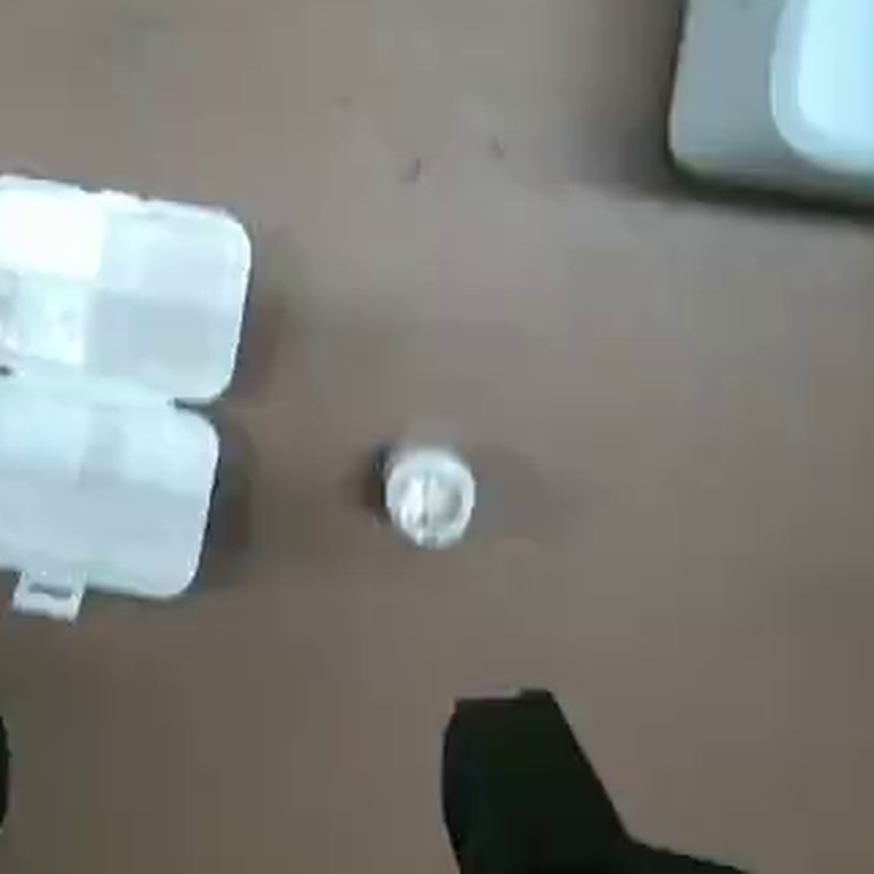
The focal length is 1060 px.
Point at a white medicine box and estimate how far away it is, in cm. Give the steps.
Location: (102, 292)
Endpoints: (57, 616), (117, 193)
Size in the image = √((117 - 57)² + (616 - 193)²) = 427 px
Actual size ≈ 16.6 cm
Distance from the camera = focal length × actual size / size in the image = 1060 × 16.6 / 427 = 41.2 cm
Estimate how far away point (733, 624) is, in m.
0.437
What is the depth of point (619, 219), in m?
0.417
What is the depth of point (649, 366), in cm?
42.4
